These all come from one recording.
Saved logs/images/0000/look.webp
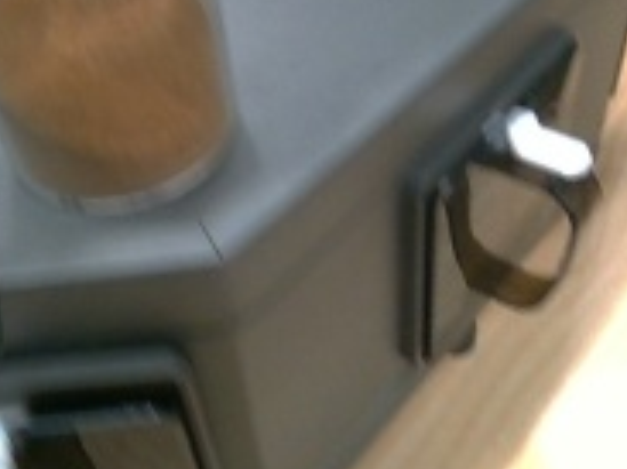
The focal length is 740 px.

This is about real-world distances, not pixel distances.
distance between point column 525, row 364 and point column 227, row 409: 10.9 cm.
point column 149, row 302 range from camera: 14.2 cm.
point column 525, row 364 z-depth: 23.4 cm.
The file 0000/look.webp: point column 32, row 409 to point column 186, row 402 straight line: 3.1 cm.
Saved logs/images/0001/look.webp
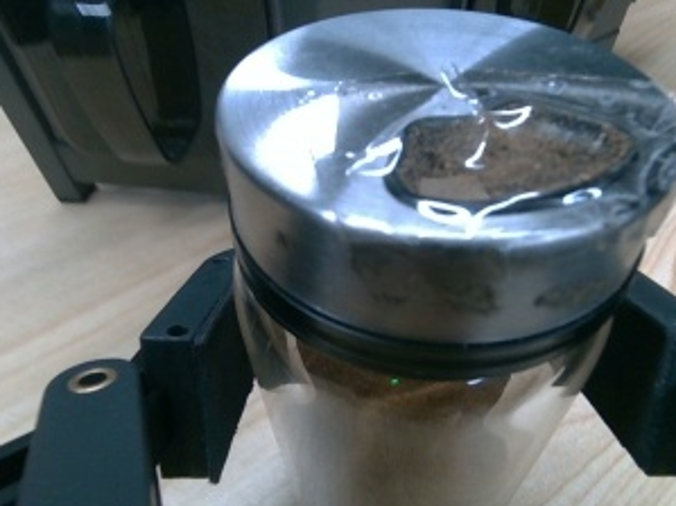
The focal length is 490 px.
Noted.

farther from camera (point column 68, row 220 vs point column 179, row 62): Point column 68, row 220.
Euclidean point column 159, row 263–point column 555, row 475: 12.3 cm.
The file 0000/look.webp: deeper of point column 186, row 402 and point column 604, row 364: Point column 604, row 364.
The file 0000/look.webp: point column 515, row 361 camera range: 23.5 cm.
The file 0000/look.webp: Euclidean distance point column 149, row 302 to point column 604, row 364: 15.1 cm.
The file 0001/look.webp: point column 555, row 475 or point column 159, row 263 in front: Point column 555, row 475.
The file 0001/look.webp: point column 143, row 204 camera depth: 17.7 cm.
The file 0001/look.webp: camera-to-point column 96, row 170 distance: 16.6 cm.
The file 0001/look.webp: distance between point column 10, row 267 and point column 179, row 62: 8.8 cm.
